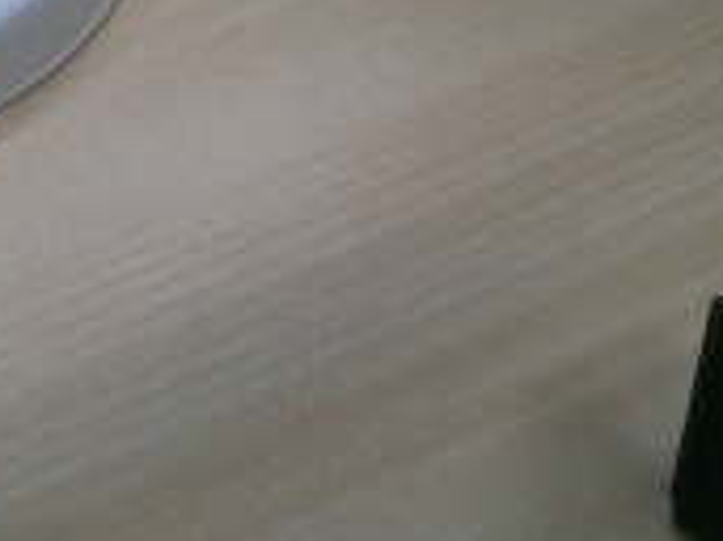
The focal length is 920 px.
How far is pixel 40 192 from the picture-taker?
107 millimetres

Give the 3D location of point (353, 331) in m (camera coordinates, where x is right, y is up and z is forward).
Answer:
(-0.001, -0.007, 0.106)

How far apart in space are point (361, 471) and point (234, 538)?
15mm

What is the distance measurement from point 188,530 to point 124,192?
0.04 metres

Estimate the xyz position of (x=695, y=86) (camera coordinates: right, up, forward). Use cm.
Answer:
(4.3, 2.4, 13.3)

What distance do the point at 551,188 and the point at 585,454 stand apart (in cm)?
3.4

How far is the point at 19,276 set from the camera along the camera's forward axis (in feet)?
0.33

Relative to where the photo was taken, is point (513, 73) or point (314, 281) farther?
point (513, 73)

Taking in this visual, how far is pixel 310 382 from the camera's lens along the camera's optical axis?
103mm

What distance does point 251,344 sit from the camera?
0.10 m

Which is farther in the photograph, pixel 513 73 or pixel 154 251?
pixel 513 73

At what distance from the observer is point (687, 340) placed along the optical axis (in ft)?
0.38

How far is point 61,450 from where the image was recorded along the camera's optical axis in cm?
9.3

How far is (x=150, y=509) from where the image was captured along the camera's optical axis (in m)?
0.09

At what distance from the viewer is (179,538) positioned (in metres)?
0.09

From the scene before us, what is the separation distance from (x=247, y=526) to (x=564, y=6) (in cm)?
8.5

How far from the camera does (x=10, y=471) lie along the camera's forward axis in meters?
0.09

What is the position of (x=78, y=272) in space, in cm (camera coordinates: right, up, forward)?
(-3.3, 0.0, 10.3)

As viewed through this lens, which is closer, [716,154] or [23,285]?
[23,285]

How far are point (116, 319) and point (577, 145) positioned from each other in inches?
2.47
